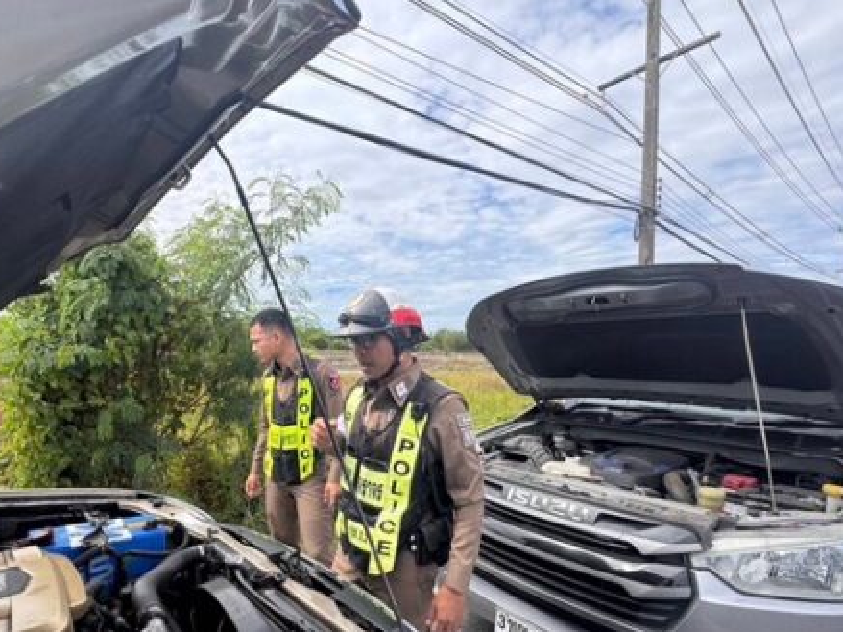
How long would a straight line from the surface at (22,27) to the battery located at (114,536) be? -> The distance is about 108 cm.
Say the depth of the battery located at (114,536). -> Estimated at 148 cm.
In this picture, how far from the camera is the hood prop rod located at (319,396)? -> The depth is 98 cm.
Depth reading at the surface at (736,548)? -> Approximately 146 cm.
Depth-wise, which is further back, the surface at (701,561) or the surface at (22,27)? -> I'd go with the surface at (701,561).
Tell me the distance from the camera to the surface at (433,410). -> Looks like 161 cm.
